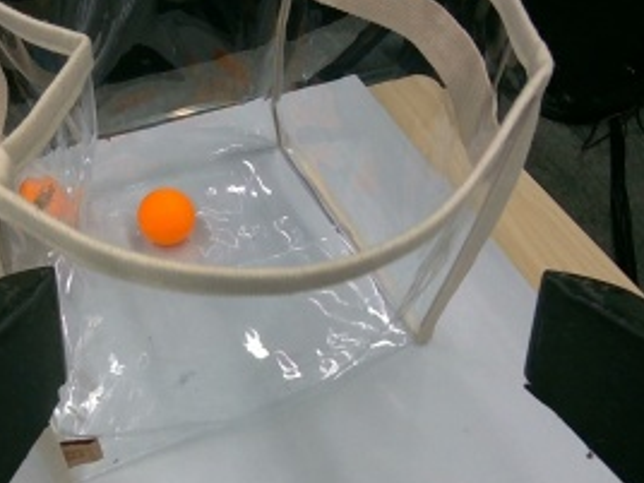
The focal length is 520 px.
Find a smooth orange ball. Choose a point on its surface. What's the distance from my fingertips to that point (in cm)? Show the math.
Where the fingertips would meet: at (292, 289), depth ≈ 11.2 cm
Smooth orange ball: at (164, 217), depth ≈ 36.3 cm
Forward = object depth - fingertip depth = 36.3 - 11.2 = 25.1 cm
Right of the fingertips ≈ -6.9 cm
Down from the fingertips ≈ -3.5 cm
Total distance = √(forward² + right² + down²) = √(25.1² + (-6.9)² + (-3.5)²) = 26.3 cm
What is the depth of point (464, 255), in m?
0.275
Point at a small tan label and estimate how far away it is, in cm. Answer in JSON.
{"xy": [80, 450], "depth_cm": 25.9}
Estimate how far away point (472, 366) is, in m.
0.345
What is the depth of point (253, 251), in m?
0.387
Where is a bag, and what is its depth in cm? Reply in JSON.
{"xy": [179, 80], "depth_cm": 37.4}
